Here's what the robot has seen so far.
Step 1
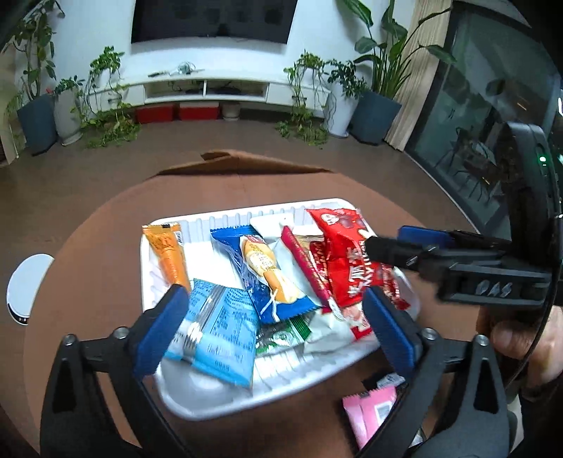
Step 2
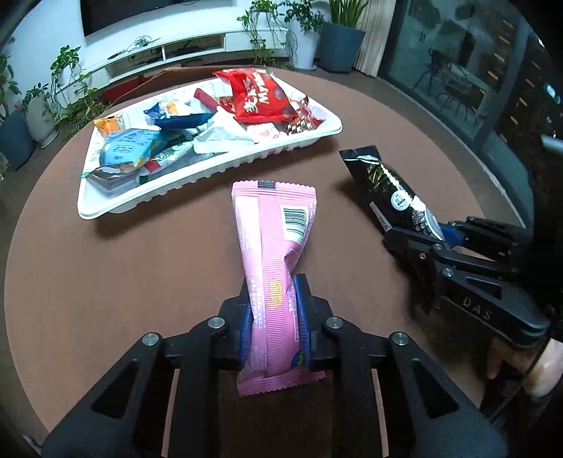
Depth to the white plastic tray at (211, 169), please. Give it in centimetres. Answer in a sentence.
I'd estimate 16.8 cm.
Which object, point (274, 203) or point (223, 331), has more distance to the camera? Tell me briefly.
Looks like point (274, 203).
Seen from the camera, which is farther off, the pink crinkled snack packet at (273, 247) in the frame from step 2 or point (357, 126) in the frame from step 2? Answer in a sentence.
The farther one is point (357, 126) in the frame from step 2.
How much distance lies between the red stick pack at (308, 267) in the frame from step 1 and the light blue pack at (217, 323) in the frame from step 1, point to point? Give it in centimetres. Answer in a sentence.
I get 9.3 cm.
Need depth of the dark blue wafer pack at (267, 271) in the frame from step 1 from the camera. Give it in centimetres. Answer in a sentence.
The camera is 17.4 cm from the dark blue wafer pack at (267, 271) in the frame from step 1.
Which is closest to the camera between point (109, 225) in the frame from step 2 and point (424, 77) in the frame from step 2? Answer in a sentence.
Pretty sure it's point (109, 225) in the frame from step 2.
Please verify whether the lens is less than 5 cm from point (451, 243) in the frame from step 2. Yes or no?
no
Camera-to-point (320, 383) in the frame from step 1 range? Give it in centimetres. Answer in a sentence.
I'd estimate 15.1 cm.
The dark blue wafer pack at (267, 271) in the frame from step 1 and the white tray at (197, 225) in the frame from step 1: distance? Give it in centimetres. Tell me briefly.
roughly 9.6 cm
